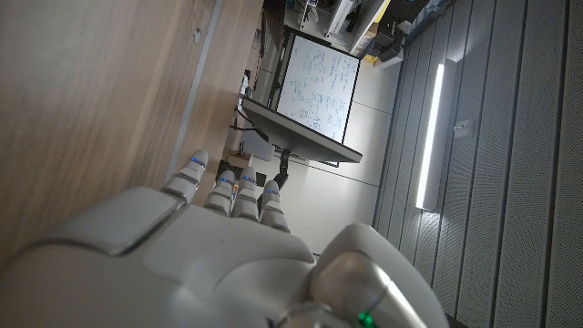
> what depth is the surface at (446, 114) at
Around 1.75 metres
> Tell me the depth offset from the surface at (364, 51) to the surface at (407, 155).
Around -0.33 metres
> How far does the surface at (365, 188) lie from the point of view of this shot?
Around 2.37 metres
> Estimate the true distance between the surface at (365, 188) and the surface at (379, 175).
Around 0.23 metres
